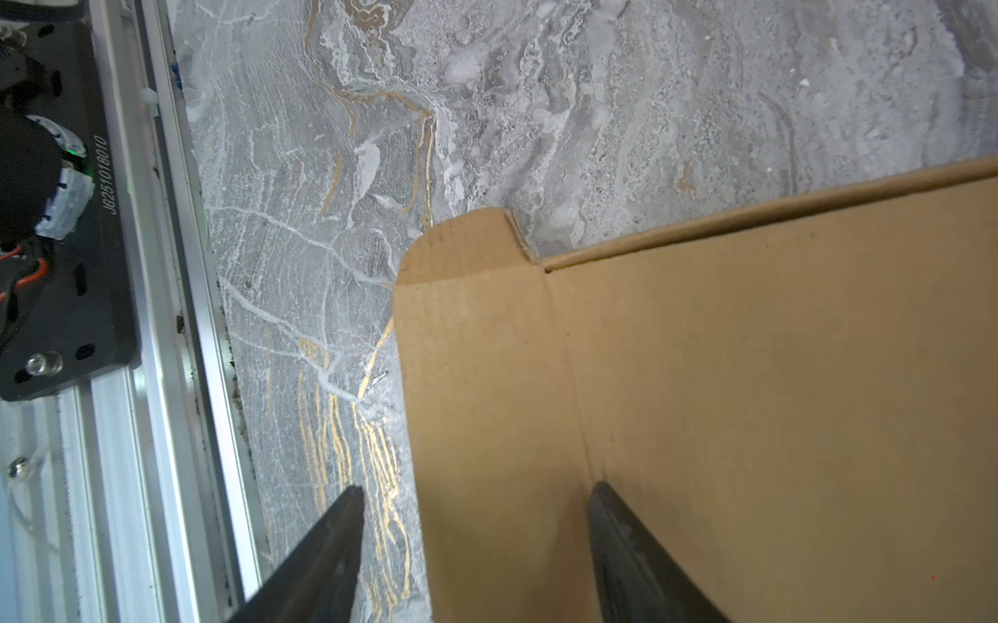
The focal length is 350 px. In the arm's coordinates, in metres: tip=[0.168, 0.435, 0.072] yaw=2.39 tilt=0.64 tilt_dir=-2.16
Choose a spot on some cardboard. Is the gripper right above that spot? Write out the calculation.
Cardboard: at (746, 364)
Going straight down, the gripper lands at: (472, 497)
Error right in the image ≈ 0.076 m
Error up in the image ≈ 0.034 m
Image right, in the arm's axes = (cos(yaw), sin(yaw)) = (cos(2.39), sin(2.39)) = (-0.731, 0.683)
Image up, in the arm's axes = (-sin(yaw), cos(yaw)) = (-0.683, -0.731)
Move = error right * image right + error up * image up = 0.076 * (-0.731, 0.683) + 0.034 * (-0.683, -0.731) = (-0.079, 0.027) m
Goal = tip + move = (0.168, 0.435) + (-0.079, 0.027) = (0.089, 0.462) m
Length of the move = sqrt((-0.079)^2 + 0.027^2) = 0.083 m
Lined up (within 0.02 m)? 0.083 >= 0.02, so no
